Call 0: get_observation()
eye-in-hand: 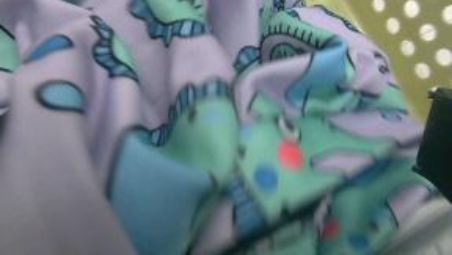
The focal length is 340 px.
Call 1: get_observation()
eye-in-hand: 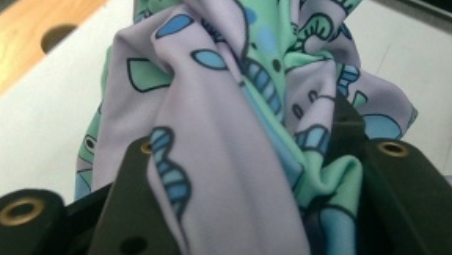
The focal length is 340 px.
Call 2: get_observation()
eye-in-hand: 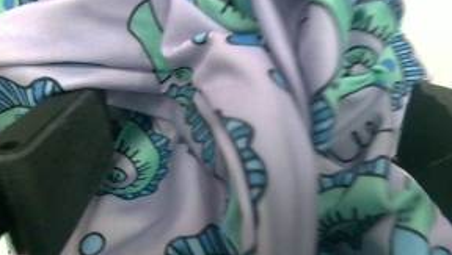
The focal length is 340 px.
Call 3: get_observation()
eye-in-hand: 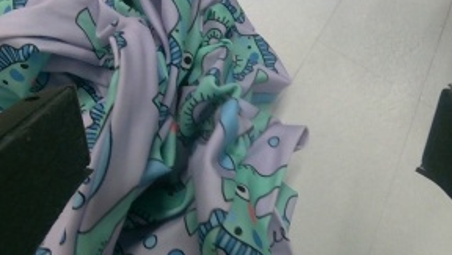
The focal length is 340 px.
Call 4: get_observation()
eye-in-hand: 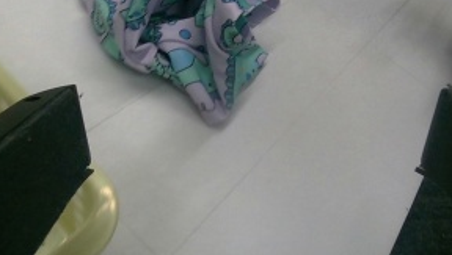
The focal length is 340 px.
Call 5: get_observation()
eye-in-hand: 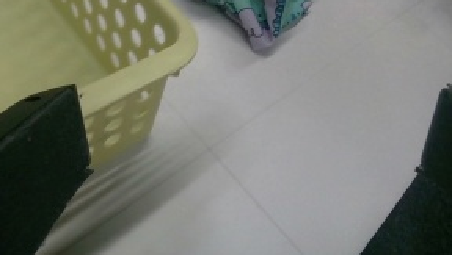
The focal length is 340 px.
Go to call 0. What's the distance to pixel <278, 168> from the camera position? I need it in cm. 8.6 centimeters
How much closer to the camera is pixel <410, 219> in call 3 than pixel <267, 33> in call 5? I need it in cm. 5.3 centimeters
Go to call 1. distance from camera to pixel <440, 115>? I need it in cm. 34.7 centimeters
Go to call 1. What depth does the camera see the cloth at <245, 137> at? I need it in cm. 7.0 centimeters
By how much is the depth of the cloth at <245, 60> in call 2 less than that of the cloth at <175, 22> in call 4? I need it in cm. 17.2 centimeters
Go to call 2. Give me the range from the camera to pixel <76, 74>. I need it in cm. 8.3 centimeters
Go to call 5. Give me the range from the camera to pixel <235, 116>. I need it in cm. 23.0 centimeters
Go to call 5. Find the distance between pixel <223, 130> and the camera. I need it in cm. 22.1 centimeters
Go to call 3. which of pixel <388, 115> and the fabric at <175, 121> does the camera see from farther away Pixel <388, 115>
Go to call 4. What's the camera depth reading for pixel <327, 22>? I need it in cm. 35.9 centimeters
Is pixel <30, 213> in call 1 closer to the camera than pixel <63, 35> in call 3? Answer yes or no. Yes
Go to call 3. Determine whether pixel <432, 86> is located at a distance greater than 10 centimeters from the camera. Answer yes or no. Yes
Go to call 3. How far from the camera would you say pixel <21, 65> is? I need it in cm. 15.2 centimeters
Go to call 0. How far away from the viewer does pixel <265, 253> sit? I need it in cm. 8.5 centimeters
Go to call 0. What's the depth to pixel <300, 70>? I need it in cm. 9.4 centimeters
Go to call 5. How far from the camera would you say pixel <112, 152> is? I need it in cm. 18.6 centimeters
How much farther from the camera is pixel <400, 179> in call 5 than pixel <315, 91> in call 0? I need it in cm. 14.3 centimeters
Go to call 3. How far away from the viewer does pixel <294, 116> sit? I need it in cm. 23.0 centimeters
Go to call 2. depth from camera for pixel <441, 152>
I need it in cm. 7.4 centimeters
